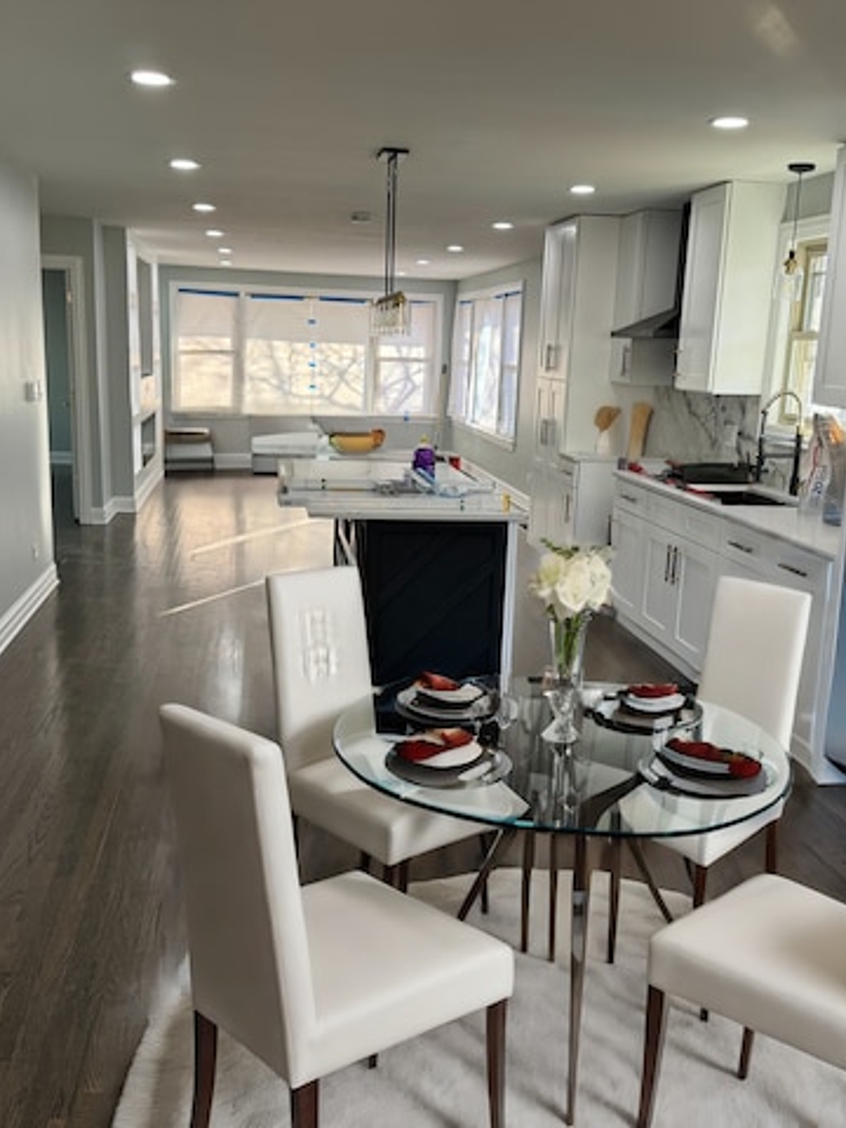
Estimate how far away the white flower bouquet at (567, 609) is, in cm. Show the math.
Endpoints: (577, 546), (562, 678)
Real size ≈ 29.8 cm
Size in pixels = √((577 - 562)² + (678 - 546)²) = 133 px
Focal length ≈ 1020 px
Depth = focal length · real size / size in pixels = 1020 · 29.8 / 133 = 228.5 cm
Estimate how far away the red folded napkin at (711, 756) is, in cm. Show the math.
Endpoints: (663, 746), (759, 774)
Real size ≈ 21.8 cm
Size in pixels = √((759 - 663)² + (774 - 746)²) = 100 px
Depth = focal length · real size / size in pixels = 1020 · 21.8 / 100 = 222.4 cm
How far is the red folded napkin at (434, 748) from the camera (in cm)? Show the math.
Endpoints: (399, 757), (466, 732)
Real size ≈ 15.9 cm
Size in pixels = √((466 - 399)² + (757 - 732)²) = 72 px
Depth = focal length · real size / size in pixels = 1020 · 15.9 / 72 = 225.2 cm
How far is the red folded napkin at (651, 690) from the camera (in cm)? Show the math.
Endpoints: (620, 693), (681, 691)
Real size ≈ 15.7 cm
Size in pixels = √((681 - 620)² + (693 - 691)²) = 61 px
Depth = focal length · real size / size in pixels = 1020 · 15.7 / 61 = 262.5 cm
